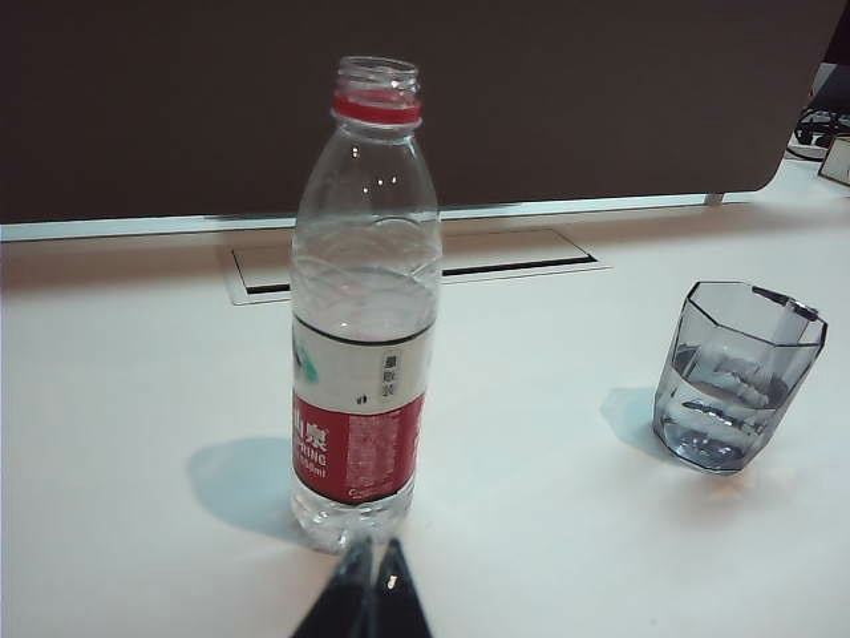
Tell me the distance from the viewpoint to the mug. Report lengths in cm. Somewhere near 35.4 cm.
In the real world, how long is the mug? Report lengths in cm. Roughly 12.3 cm.
